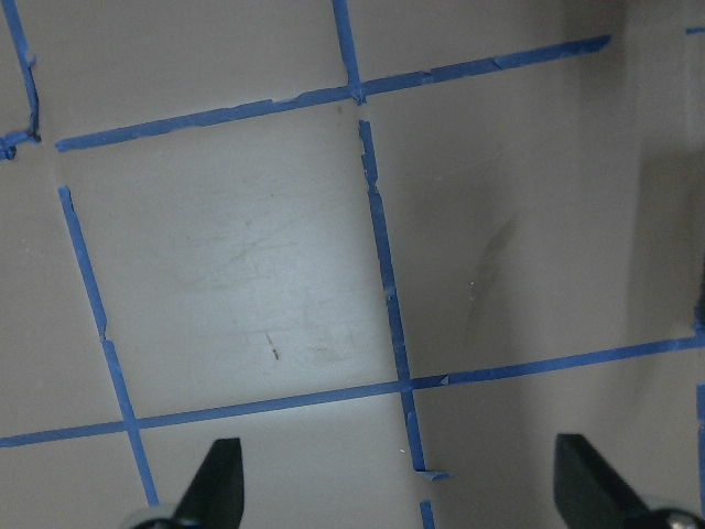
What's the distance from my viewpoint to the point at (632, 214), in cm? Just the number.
38.9
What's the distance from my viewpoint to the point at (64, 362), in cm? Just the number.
43.1
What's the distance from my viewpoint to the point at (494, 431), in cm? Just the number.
43.2
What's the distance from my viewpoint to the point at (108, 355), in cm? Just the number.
42.9
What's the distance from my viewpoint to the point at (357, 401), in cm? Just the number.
43.1
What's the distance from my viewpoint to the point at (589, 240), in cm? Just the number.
39.4
